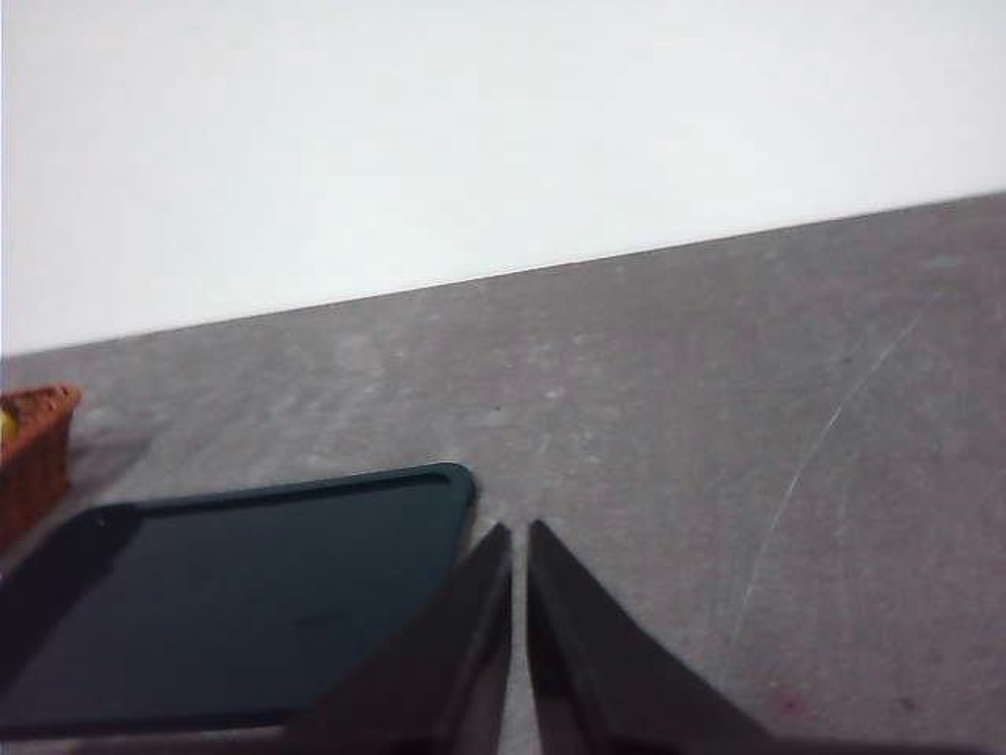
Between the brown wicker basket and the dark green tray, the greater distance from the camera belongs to the brown wicker basket.
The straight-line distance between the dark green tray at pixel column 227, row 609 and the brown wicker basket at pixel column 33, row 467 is 21.0 centimeters.
